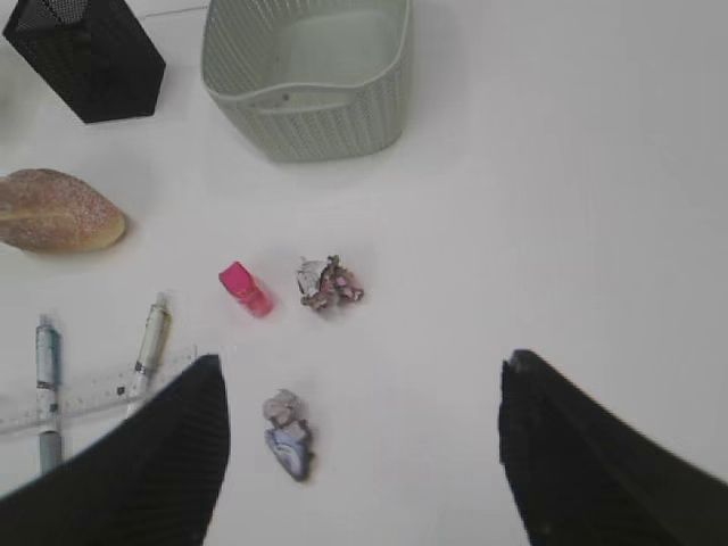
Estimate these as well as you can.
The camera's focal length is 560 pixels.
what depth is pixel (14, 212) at 409 mm
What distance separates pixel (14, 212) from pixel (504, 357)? 361 mm
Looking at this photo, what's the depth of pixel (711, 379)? 326 mm
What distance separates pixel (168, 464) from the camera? 87 mm
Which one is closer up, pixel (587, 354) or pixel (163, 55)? pixel (587, 354)
